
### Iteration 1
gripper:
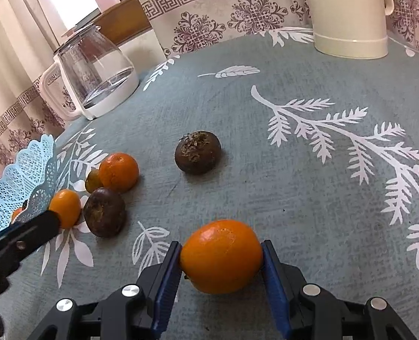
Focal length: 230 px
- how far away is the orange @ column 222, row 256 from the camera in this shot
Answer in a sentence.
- From the lens, the orange @ column 222, row 256 is about 9.7 centimetres away.
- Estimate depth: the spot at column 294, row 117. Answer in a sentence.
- The camera is separated from the spot at column 294, row 117 by 19.6 centimetres.
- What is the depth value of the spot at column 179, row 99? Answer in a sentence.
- The depth of the spot at column 179, row 99 is 30.8 centimetres.

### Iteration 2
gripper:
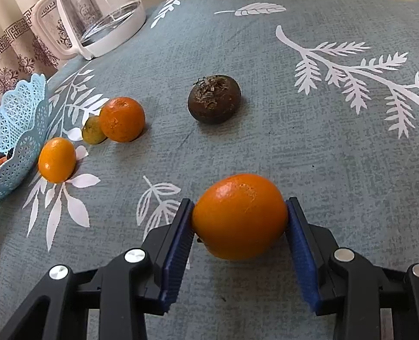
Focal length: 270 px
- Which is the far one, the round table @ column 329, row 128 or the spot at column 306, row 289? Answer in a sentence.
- Of the two, the round table @ column 329, row 128 and the spot at column 306, row 289, the farther is the round table @ column 329, row 128.

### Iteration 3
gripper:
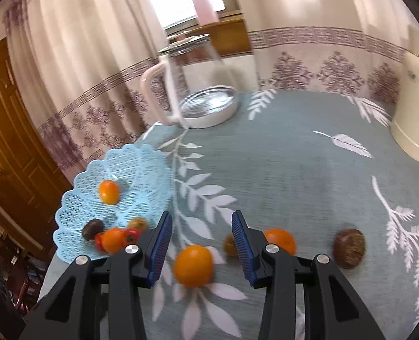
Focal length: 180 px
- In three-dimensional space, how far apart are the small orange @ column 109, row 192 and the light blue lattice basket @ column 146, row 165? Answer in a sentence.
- Measured point to point, the small orange @ column 109, row 192 and the light blue lattice basket @ column 146, row 165 are 7.5 centimetres apart.
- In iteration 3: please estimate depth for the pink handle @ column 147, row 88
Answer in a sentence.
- The estimated depth of the pink handle @ column 147, row 88 from the camera is 28.5 centimetres.
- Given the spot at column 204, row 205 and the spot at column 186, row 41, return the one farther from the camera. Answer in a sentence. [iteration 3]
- When the spot at column 204, row 205 and the spot at column 186, row 41 are compared by camera distance, the farther is the spot at column 186, row 41.

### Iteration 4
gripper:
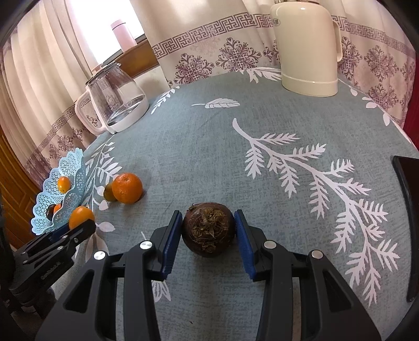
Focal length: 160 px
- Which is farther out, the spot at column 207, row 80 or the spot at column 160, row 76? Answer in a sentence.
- Of the spot at column 207, row 80 and the spot at column 160, row 76, the one with the larger depth is the spot at column 160, row 76.
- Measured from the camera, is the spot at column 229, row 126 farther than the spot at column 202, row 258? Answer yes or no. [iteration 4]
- yes

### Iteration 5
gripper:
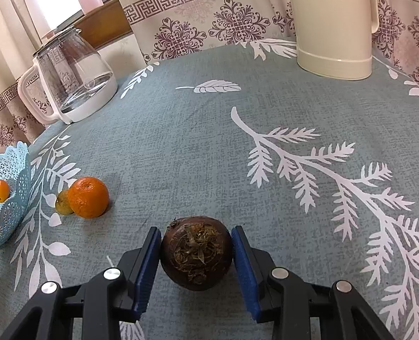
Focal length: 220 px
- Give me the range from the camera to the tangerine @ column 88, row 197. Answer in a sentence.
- Measured from the camera, the tangerine @ column 88, row 197 is 16.7 centimetres away.
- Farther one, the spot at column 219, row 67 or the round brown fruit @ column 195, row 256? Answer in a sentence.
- Of the two, the spot at column 219, row 67 and the round brown fruit @ column 195, row 256, the farther is the spot at column 219, row 67.
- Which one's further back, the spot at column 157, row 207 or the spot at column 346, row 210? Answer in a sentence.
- Given the spot at column 157, row 207 and the spot at column 346, row 210, the farther one from the lens is the spot at column 157, row 207.

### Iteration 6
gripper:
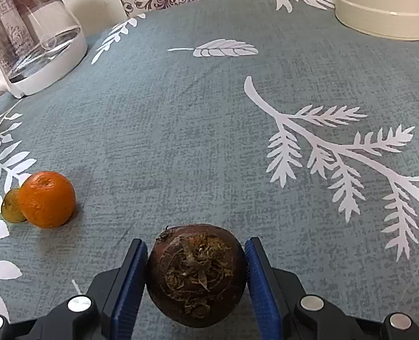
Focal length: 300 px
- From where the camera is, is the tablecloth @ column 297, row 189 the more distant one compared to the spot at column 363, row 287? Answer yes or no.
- yes
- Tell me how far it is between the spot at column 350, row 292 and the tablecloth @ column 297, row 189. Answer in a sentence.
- Measured point to point, the spot at column 350, row 292 and the tablecloth @ column 297, row 189 are 6.1 centimetres apart.
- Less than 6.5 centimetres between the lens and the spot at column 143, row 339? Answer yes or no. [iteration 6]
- no
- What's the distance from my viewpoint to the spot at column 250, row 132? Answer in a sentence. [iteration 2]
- The spot at column 250, row 132 has a depth from the camera of 17.3 centimetres.
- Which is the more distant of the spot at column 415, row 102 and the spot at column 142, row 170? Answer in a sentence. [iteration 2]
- Of the spot at column 415, row 102 and the spot at column 142, row 170, the one farther from the camera is the spot at column 142, row 170.
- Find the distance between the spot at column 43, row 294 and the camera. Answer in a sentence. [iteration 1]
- The range from the camera to the spot at column 43, row 294 is 16.2 centimetres.
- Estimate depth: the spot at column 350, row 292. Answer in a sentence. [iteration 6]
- The distance between the camera and the spot at column 350, row 292 comes out to 11.1 centimetres.
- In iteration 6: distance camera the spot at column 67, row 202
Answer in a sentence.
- The distance from the camera to the spot at column 67, row 202 is 17.9 centimetres.
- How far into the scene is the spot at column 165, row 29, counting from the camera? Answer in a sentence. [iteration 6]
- The picture puts the spot at column 165, row 29 at a depth of 37.0 centimetres.
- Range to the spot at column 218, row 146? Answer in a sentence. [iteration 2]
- Along the camera's viewing axis, the spot at column 218, row 146 is 17.9 centimetres out.
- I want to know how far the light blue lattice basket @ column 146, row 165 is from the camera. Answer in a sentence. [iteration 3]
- The camera is separated from the light blue lattice basket @ column 146, row 165 by 26.3 centimetres.
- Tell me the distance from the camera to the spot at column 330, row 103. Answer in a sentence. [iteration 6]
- From where the picture was taken, the spot at column 330, row 103 is about 19.2 centimetres away.
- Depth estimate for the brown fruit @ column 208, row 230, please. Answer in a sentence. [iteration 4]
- Along the camera's viewing axis, the brown fruit @ column 208, row 230 is 10.3 centimetres out.
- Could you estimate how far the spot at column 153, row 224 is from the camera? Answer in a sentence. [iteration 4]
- The spot at column 153, row 224 has a depth from the camera of 15.7 centimetres.
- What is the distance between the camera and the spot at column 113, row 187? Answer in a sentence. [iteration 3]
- Looking through the camera, the spot at column 113, row 187 is about 24.6 centimetres away.
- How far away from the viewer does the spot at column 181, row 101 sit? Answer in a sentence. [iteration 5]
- The spot at column 181, row 101 sits 28.1 centimetres from the camera.
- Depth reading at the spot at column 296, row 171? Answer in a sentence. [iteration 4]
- Looking through the camera, the spot at column 296, row 171 is about 14.0 centimetres away.
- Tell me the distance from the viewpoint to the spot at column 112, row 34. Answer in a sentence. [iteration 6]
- From where the picture was taken, the spot at column 112, row 34 is about 43.6 centimetres away.
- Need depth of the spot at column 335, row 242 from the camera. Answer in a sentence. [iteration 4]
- The distance between the camera and the spot at column 335, row 242 comes out to 8.6 centimetres.
